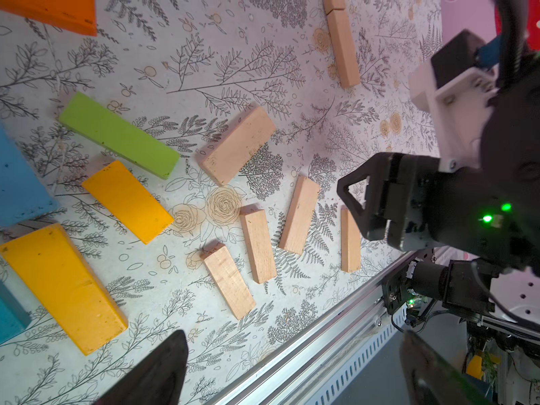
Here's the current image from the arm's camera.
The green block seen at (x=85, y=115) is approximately 24 millimetres in width.
